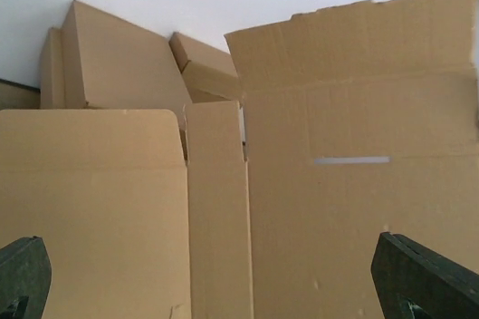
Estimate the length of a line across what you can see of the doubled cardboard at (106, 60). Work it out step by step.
Physical size ≈ 18.4 cm
Edge pixels: (64, 53), (178, 72)
Apparent size = √((178 - 64)² + (72 - 53)²) = 116 px
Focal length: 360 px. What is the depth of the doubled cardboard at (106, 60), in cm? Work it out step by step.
Depth = focal length × physical size / apparent size = 360 × 18.4 / 116 = 57.1 cm
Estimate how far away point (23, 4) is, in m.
0.565
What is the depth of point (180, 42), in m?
0.668
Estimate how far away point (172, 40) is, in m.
0.687
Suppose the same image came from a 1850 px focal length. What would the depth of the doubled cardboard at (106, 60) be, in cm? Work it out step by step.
Depth = focal length × physical size / apparent size = 1850 × 18.4 / 116 = 293.4 cm
